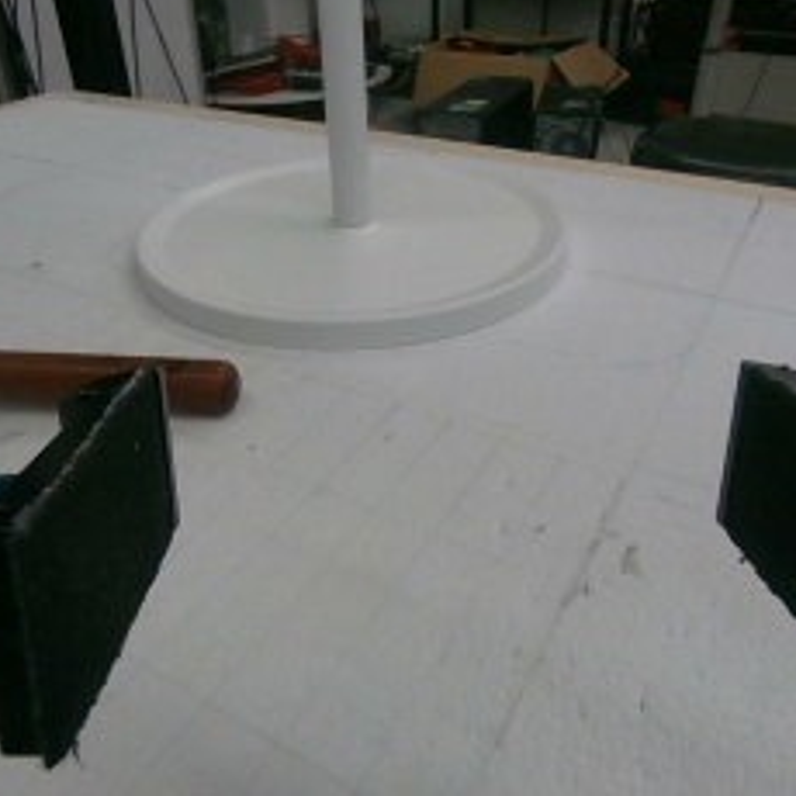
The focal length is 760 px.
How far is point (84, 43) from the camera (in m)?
1.431
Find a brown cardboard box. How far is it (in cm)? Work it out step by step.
Location: (583, 64)
Edges: (419, 71), (616, 65)
Apparent size = √((616 - 419)² + (71 - 65)²) = 197 px
Actual size ≈ 69.3 cm
Depth = focal length × actual size / apparent size = 760 × 69.3 / 197 = 267.4 cm
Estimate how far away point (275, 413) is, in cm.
26.0
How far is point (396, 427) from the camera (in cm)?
25.1
